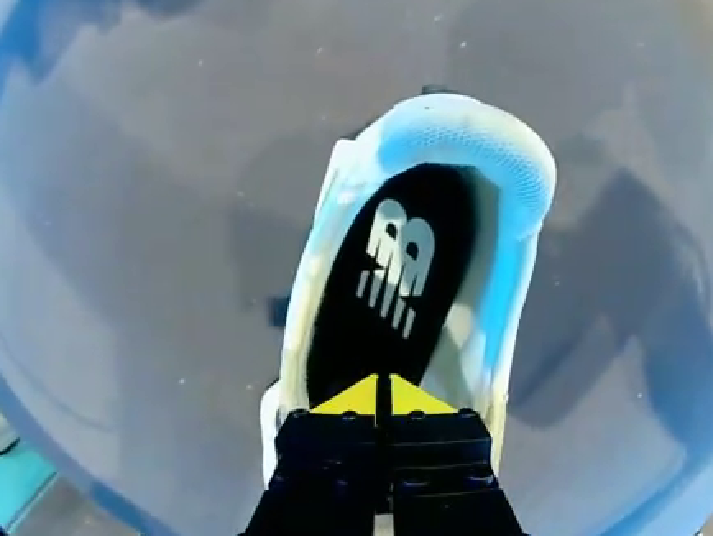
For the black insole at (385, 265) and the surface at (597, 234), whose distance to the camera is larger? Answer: the surface at (597, 234)
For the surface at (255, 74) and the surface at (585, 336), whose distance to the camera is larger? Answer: the surface at (585, 336)
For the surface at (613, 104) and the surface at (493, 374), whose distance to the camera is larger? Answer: the surface at (613, 104)
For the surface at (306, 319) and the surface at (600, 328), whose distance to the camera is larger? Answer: the surface at (600, 328)
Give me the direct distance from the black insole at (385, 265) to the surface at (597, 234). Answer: 14.4 cm
